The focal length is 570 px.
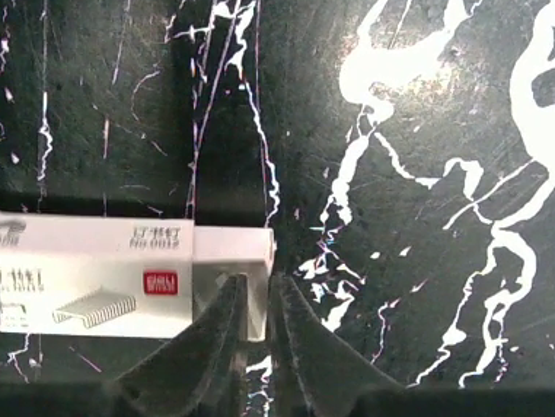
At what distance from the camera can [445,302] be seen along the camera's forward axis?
17.3 centimetres

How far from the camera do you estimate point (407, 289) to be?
6.69 inches

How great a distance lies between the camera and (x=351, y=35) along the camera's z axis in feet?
0.422

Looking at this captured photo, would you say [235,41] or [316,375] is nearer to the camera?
[316,375]

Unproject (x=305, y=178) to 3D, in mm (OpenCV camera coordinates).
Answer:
(7, -8, 148)

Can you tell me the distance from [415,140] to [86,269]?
89 millimetres

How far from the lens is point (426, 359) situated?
0.187 meters

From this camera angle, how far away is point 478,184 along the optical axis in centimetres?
15.1

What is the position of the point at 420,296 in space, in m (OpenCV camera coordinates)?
(0.043, 0.026, 0.172)

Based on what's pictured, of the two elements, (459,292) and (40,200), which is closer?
(40,200)

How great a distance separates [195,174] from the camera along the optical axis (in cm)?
14.7

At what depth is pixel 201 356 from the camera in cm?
9.1

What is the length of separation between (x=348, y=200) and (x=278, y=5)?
0.054 metres

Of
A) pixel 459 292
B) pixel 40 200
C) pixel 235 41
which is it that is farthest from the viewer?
pixel 459 292

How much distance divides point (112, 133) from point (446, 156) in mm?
84

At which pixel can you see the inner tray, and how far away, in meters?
[232,247], 0.148 meters

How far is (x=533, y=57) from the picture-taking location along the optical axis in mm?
132

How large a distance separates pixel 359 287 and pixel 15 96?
0.347 ft
